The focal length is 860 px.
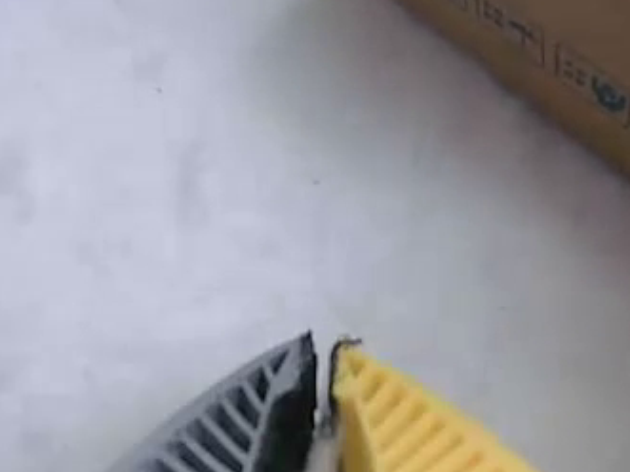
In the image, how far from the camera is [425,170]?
0.632 ft

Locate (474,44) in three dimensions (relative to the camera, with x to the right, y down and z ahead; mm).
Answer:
(37, -44, 195)

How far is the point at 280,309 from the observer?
0.185 m

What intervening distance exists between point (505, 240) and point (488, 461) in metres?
0.082

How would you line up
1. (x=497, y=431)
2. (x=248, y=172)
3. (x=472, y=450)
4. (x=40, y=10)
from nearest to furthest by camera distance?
(x=472, y=450), (x=497, y=431), (x=248, y=172), (x=40, y=10)

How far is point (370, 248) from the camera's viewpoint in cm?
18.7

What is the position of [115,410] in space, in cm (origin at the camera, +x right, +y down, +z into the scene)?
(-4.1, 3.6, 18.2)

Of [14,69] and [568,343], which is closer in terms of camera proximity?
[568,343]

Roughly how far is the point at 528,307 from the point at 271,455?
0.262 feet

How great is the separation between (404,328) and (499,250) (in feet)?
0.086

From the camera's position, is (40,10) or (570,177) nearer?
(570,177)

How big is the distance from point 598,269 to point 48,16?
0.532ft

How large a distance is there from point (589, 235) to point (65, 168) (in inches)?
4.94

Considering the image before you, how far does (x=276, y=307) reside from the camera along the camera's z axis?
18.5 centimetres

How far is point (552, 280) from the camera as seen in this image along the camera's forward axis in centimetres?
17.4

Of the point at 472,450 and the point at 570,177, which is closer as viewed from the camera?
the point at 472,450

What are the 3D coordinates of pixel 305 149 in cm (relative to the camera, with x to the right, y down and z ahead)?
(-0.2, -2.0, 20.2)

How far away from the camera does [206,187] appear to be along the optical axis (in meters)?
0.204

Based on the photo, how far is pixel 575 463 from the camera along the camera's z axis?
0.156 meters

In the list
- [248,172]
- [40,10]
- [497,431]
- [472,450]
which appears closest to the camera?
[472,450]

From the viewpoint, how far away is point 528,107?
7.62 inches

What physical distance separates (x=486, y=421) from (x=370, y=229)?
0.162ft

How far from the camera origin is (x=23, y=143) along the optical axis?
222 mm
